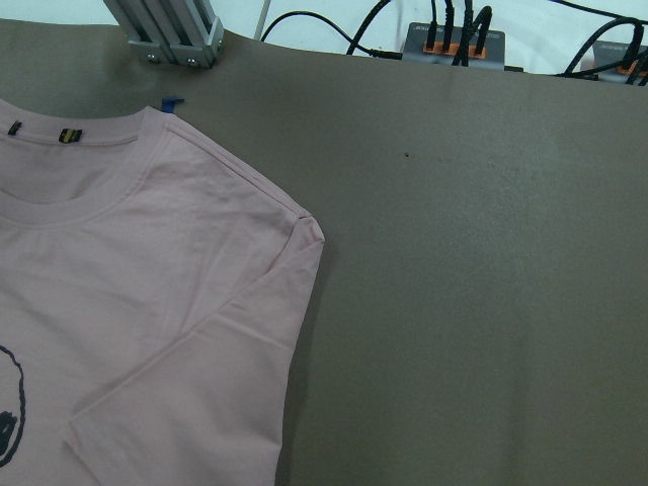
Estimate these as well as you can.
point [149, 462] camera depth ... 28.7 centimetres.
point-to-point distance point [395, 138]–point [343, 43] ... 20.5 centimetres.
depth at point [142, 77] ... 37.1 centimetres.
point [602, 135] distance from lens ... 32.6 centimetres.
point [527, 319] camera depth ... 29.5 centimetres.
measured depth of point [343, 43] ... 49.2 centimetres.
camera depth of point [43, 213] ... 34.5 centimetres.
